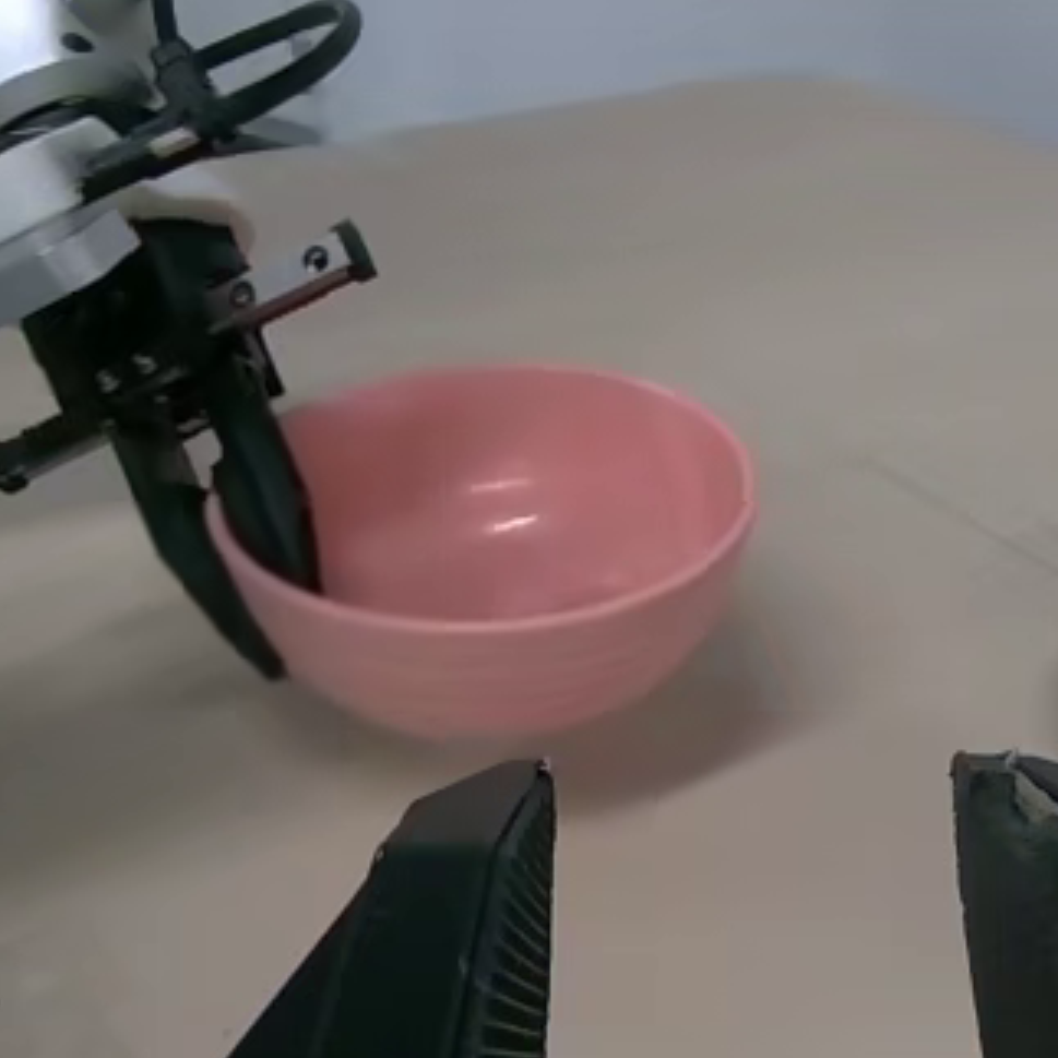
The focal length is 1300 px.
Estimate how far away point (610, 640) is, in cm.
29.2
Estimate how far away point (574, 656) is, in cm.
29.1
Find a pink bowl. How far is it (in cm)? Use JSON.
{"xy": [535, 525], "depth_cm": 37.9}
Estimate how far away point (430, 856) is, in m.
0.077
